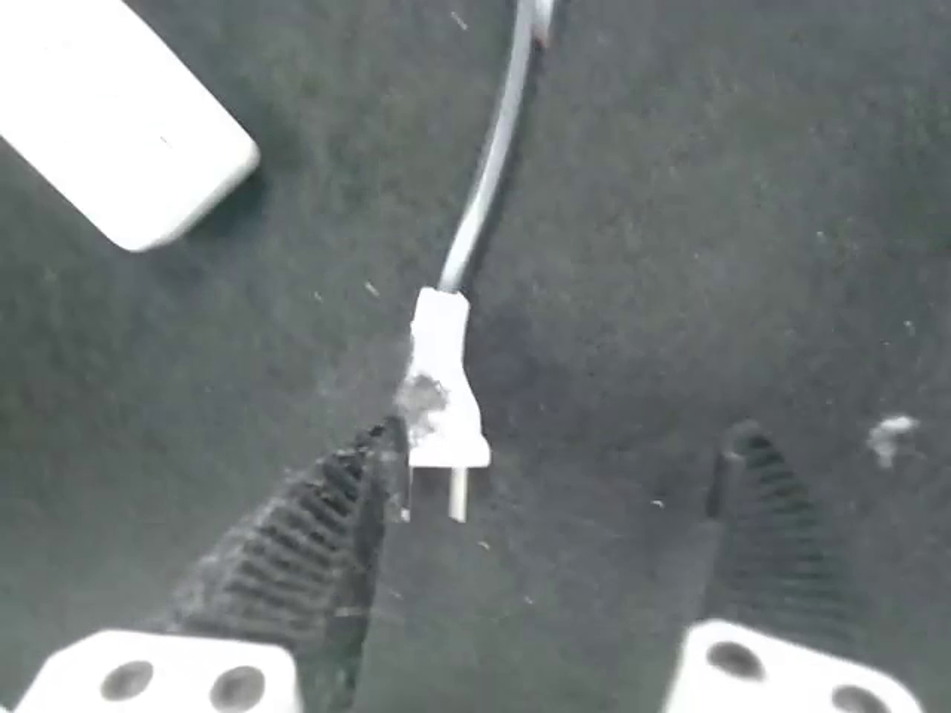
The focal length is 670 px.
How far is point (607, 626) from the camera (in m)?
0.18
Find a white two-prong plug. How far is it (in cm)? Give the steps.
Pixel: (437, 401)
Edge pixels: (400, 407), (477, 403)
Apparent span = sqrt((477 - 400)**2 + (407 - 403)**2) = 77 px
True span ~ 1.7 cm
Distance = focal length * true span / apparent span = 670 * 1.7 / 77 = 14.8 cm
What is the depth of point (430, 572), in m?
0.17
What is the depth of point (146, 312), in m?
0.15
